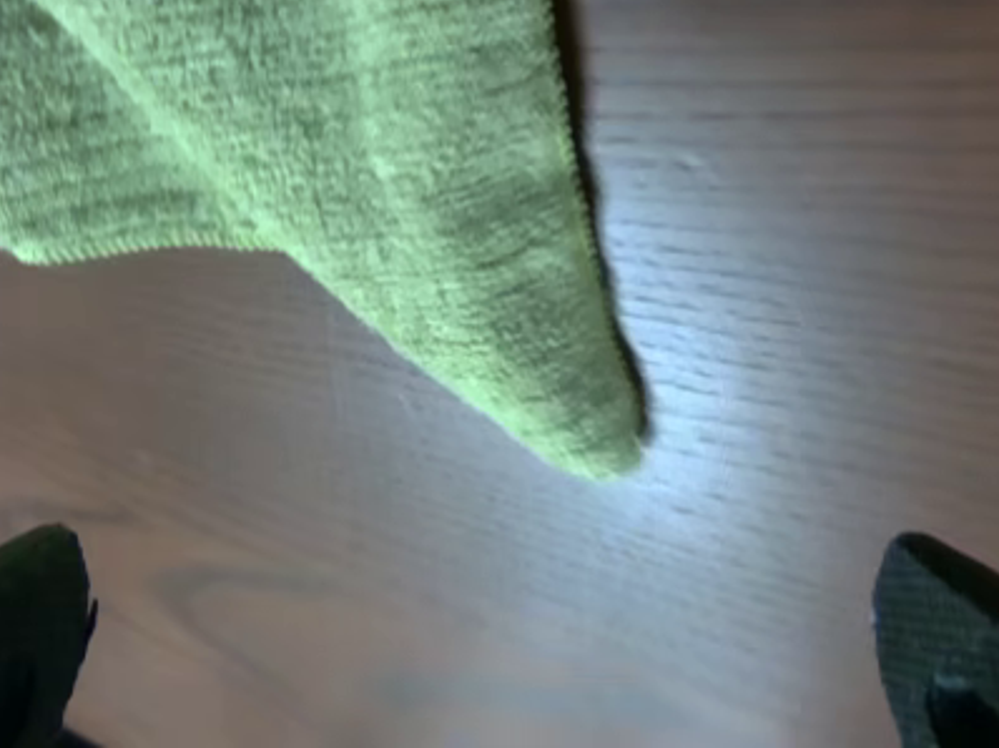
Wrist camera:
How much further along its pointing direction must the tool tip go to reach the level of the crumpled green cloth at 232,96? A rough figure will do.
Estimated 3 in.

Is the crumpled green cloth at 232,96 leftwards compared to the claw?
yes

